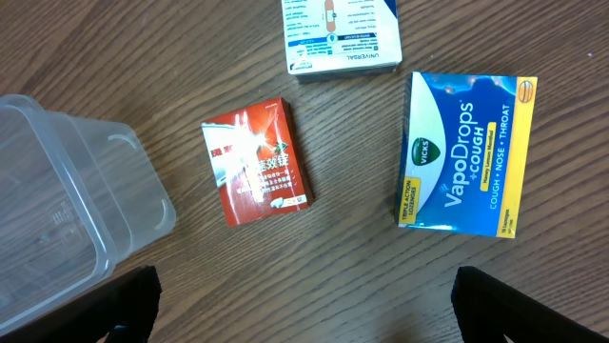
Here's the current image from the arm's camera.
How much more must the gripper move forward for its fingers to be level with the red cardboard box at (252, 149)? about 15.1cm
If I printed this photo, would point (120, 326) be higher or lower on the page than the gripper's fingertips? lower
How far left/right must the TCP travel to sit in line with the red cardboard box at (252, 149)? 3.9cm left
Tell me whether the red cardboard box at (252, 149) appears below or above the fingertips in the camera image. above
